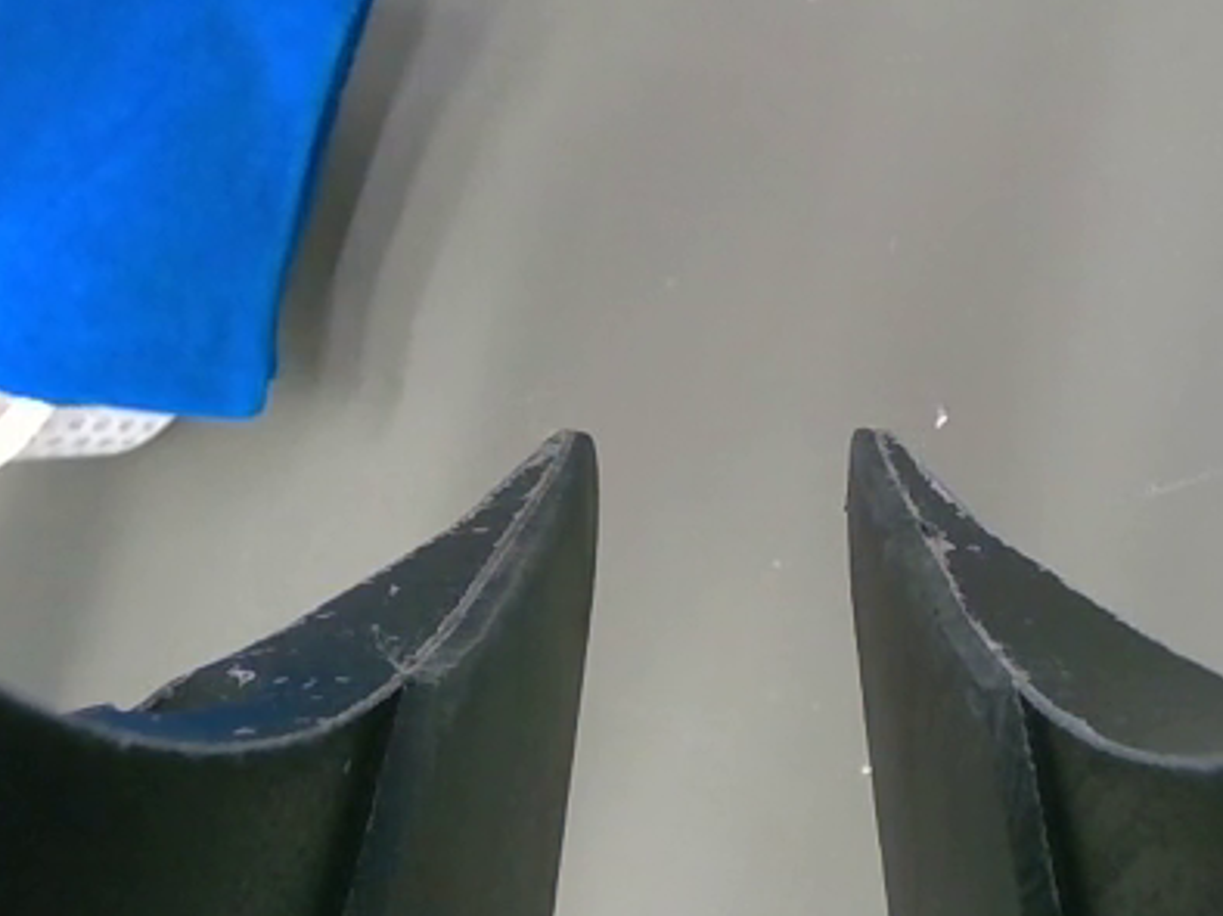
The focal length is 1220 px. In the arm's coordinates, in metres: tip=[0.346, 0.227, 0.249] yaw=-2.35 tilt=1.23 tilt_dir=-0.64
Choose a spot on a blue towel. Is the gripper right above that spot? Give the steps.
Blue towel: at (45, 94)
Spot straight below the gripper: (1031, 600)
Offset right in the picture ≈ -0.311 m
Offset up in the picture ≈ 0.173 m
Picture right, in the arm's axes = (cos(yaw), sin(yaw)) = (cos(-2.35), sin(-2.35)) = (-0.703, -0.711)
Picture up, in the arm's axes = (-sin(yaw), cos(yaw)) = (0.711, -0.703)
Move = offset right · picture right + offset up · picture up = -0.311 · (-0.703, -0.711) + 0.173 · (0.711, -0.703) = (0.342, 0.100) m
Goal = tip + move = (0.346, 0.227) + (0.342, 0.100) = (0.688, 0.327) m
Distance to move = √(0.342² + 0.100²) = 0.356 m
Lined up (within 0.02 m)? 0.356 ≥ 0.02, so no
